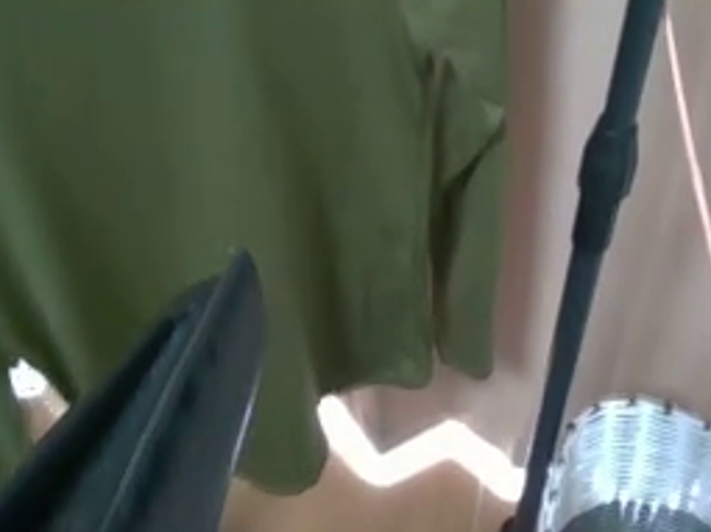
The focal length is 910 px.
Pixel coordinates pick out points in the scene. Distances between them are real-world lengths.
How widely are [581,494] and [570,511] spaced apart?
2.2cm

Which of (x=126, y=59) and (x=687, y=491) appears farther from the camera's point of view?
(x=687, y=491)

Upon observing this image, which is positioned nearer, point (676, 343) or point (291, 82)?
point (291, 82)

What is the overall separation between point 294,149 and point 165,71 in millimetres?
120

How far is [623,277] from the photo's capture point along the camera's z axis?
1027 mm

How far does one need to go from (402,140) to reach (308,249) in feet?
0.372

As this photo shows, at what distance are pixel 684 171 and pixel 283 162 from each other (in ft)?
1.439

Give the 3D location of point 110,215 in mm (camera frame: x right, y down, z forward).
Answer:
(-152, -30, 628)

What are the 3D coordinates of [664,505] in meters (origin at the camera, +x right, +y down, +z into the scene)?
(0.338, 0.264, 0.950)

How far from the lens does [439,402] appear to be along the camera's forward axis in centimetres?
128.6

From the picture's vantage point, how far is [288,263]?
722 mm

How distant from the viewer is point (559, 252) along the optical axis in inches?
40.19

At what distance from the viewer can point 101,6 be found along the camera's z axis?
0.549 meters

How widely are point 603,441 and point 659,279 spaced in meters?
0.222

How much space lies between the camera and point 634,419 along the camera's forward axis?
2.889ft

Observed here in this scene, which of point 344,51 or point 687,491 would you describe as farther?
point 687,491

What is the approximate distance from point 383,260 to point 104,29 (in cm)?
31.2

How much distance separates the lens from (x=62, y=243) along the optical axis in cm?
61.3

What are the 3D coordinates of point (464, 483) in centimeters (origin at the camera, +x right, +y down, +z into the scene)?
(15.3, 30.7, 127.0)

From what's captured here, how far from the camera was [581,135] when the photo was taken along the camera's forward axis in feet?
2.938

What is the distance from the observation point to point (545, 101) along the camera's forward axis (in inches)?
34.26
